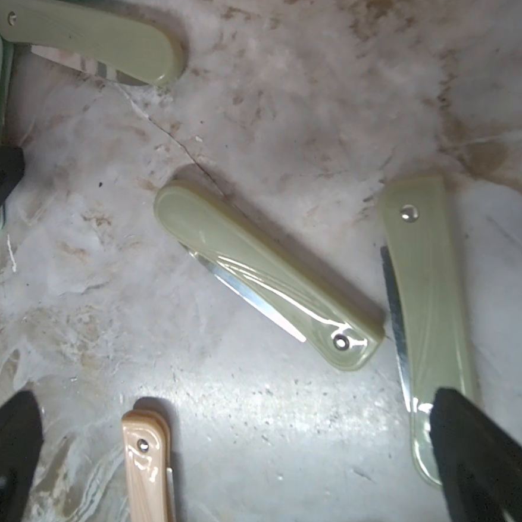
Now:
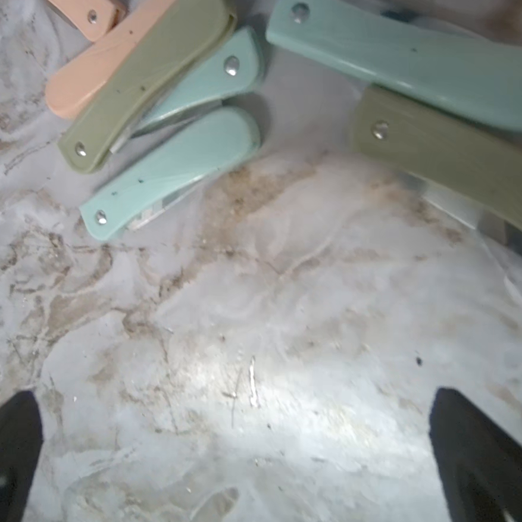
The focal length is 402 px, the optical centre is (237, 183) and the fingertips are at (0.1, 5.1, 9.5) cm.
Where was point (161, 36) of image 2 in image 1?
out of view
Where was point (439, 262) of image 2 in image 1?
[96, 107]
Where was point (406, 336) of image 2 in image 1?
[90, 170]
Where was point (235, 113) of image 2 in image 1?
out of view
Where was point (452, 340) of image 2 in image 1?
[114, 160]
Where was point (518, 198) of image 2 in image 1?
[83, 38]
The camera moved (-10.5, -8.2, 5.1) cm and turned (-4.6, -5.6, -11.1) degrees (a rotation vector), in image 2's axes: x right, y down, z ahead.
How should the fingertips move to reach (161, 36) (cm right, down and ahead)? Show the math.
In image 1: out of view, so can't triangulate
Depth ≈ 15.4 cm
Right of the camera ≈ -2.9 cm
Down from the camera ≈ -5.3 cm
Offset = (right, down, depth) − fingertips = (-2.9, -5.3, 15.4) − (0.1, 5.1, 9.5) = (-3.0, -10.4, 5.9) cm
Would closing now pinch that exact spot? no
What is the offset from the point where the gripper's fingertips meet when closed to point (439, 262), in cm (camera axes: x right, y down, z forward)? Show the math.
In image 1: (96, 107)
Lens distortion: small
Without the rotation = (96, 107) rotated by (4.6, 5.6, 11.1) degrees = (156, 54)
Disparity in x = 156 − 439 = -283 px
Pixels from centre = 156 − 237 = -81 px
Depth = (focal length × move right − pixels from centre × move ahead) ÷ disparity = (402 × (-10.5) − (-81) × 5.1) ÷ (-283) = (-4221 − (-413.1)) ÷ (-283) = -3807.9 ÷ (-283) = 13.5 cm
Right of the camera ≈ 6.8 cm
Down from the camera ≈ 2.5 cm
Offset = (right, down, depth) − fingertips = (6.8, 2.5, 13.5) − (0.1, 5.1, 9.5) = (6.7, -2.6, 4.0) cm
Would closing now pinch that exact spot? no
